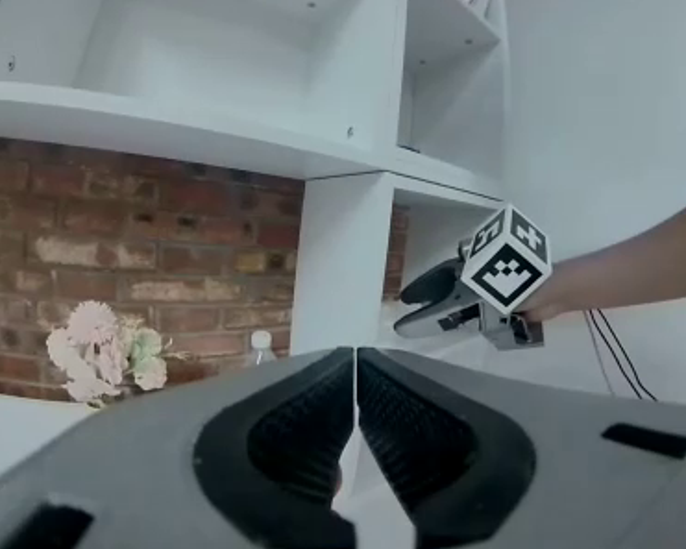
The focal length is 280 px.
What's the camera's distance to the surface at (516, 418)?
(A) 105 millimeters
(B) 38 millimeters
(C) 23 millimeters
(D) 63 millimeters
(D)
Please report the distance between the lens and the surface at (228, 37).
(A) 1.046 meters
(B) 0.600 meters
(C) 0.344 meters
(C)
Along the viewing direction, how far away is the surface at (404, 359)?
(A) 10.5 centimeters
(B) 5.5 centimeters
(A)
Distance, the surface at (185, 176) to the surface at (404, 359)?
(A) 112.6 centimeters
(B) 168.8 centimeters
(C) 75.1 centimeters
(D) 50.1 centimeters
(D)
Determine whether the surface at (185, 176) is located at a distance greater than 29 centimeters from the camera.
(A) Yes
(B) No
(A)
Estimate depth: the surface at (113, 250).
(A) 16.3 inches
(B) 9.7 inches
(A)
